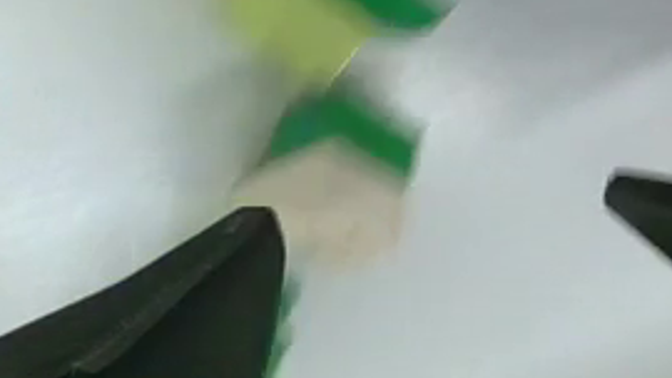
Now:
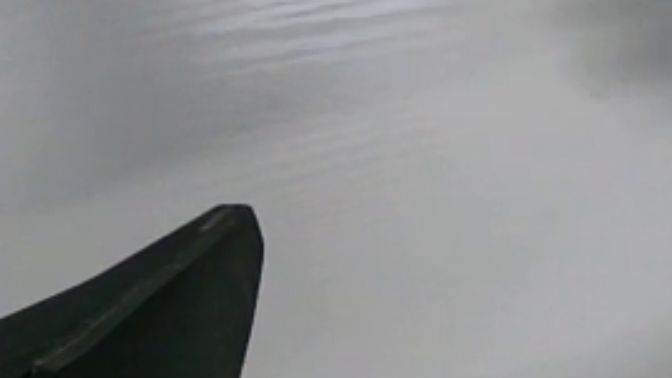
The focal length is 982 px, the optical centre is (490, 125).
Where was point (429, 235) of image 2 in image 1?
hidden
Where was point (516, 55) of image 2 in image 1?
[234, 166]
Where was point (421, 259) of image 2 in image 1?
hidden
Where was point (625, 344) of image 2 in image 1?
out of view
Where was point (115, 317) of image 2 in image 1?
on the gripper
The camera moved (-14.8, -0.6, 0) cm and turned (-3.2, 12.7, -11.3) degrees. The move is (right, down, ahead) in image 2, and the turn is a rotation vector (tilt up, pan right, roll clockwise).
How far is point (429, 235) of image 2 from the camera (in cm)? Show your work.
In image 1: hidden, so can't triangulate
Depth ~ 29.0 cm
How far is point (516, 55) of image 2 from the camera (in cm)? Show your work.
In image 1: (234, 166)
Lens distortion: small
Without the rotation = (234, 166) rotated by (3.2, -12.7, 11.3) degrees = (-14, 34)
Disparity in x = -14 - 516 = -530 px
Pixels from centre = -14 - 490 = -504 px
Depth = (focal length * move right - pixels from centre * move ahead) / disparity = (982 * (-14.8) - (-504) * 0) / (-530) = (-14533.6 - 0) / (-530) = -14533.6 / (-530) = 27.4 cm
